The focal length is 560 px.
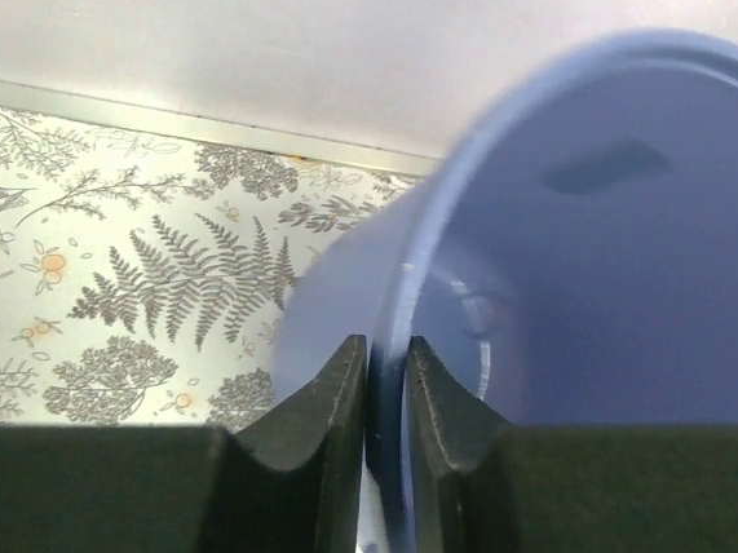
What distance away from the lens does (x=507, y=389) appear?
29.4 cm

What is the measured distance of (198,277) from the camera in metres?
0.401

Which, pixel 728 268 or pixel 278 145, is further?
pixel 278 145

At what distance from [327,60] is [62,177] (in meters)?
0.200

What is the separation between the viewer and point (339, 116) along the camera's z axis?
47.0cm

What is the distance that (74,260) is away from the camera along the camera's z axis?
1.220ft

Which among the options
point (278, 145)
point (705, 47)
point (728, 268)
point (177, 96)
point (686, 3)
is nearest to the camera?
point (705, 47)

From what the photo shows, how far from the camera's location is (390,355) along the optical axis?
12.8 cm

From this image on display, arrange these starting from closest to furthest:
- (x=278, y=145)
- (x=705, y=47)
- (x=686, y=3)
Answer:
(x=705, y=47) → (x=686, y=3) → (x=278, y=145)

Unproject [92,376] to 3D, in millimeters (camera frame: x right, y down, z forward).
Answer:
(-172, 62, 354)

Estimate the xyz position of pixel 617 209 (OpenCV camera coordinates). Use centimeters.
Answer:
(10.9, -2.9, 23.8)

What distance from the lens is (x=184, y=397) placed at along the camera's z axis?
1.221ft

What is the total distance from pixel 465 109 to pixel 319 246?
171mm

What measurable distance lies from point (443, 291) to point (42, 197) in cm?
27.5

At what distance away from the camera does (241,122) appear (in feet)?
1.511

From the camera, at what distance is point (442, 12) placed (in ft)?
1.186

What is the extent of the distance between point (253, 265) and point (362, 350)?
0.303 meters

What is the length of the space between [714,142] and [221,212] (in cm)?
32.8

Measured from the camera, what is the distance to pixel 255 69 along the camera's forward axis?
40.5 cm

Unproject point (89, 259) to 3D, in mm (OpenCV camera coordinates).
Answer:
(-184, -12, 376)

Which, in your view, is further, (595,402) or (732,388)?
(595,402)

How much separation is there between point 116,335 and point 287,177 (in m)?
0.177

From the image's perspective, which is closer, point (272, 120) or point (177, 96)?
point (177, 96)
